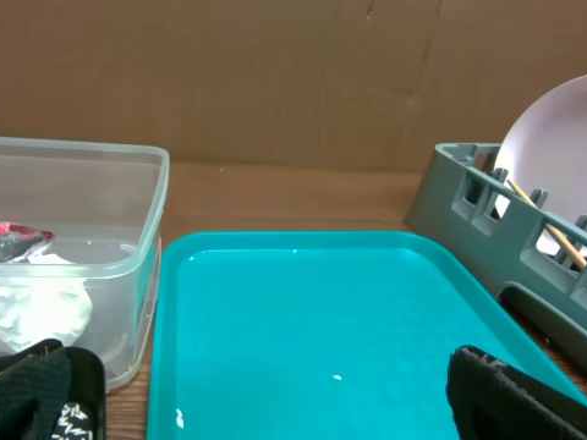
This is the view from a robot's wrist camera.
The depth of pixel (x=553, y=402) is 7.0 cm.
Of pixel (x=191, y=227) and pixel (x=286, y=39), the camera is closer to pixel (x=191, y=227).
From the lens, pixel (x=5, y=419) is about 6.8 cm away.
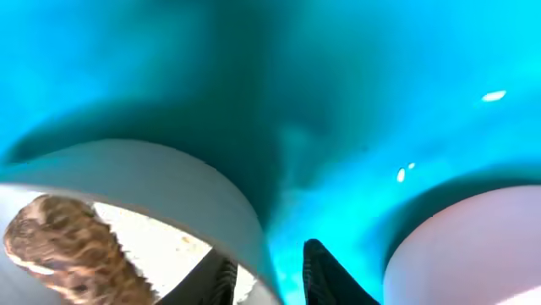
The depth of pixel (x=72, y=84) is 9.0 cm.
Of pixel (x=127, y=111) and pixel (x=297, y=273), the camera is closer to pixel (x=127, y=111).
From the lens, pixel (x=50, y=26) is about 8.2 cm away.
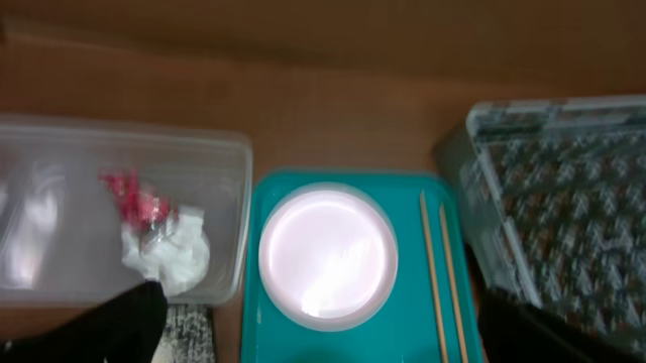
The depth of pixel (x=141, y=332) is 8.3 cm.
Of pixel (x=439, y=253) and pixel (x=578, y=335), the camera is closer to pixel (x=578, y=335).
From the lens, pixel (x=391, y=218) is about 49.2 cm away.
